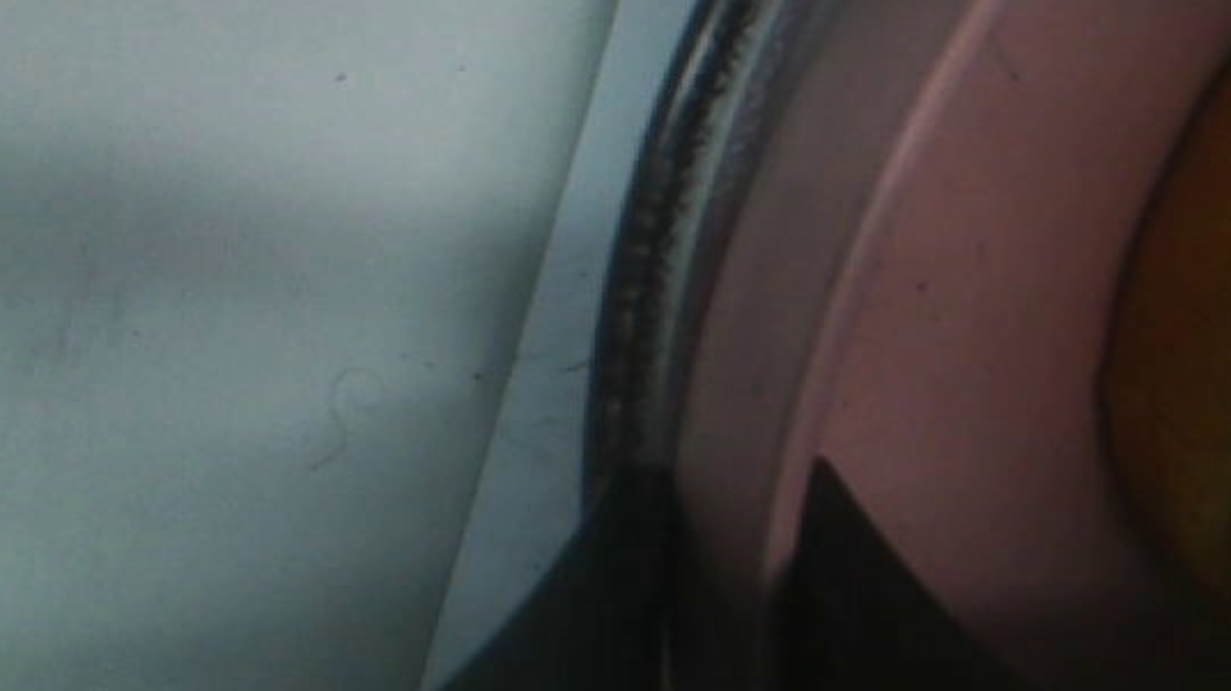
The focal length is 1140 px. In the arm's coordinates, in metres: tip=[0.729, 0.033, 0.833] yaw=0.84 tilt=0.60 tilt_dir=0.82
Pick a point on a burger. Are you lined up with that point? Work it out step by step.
Burger: pixel (1229, 361)
Spot straight below the gripper: (536, 387)
Offset right in the image ~ 0.061 m
Offset up in the image ~ 0.012 m
Image right, in the arm's axes = (cos(yaw), sin(yaw)) = (cos(0.84), sin(0.84)) = (0.667, 0.745)
Image up, in the arm's axes = (-sin(yaw), cos(yaw)) = (-0.745, 0.667)
Move = offset right * image right + offset up * image up = 0.061 * (0.667, 0.745) + 0.012 * (-0.745, 0.667) = (0.032, 0.053) m
Target = tip + move = (0.729, 0.033) + (0.032, 0.053) = (0.761, 0.086) m
Distance to move = sqrt(0.032**2 + 0.053**2) = 0.062 m
Lined up (within 0.02 m)? 0.062 >= 0.02, so no
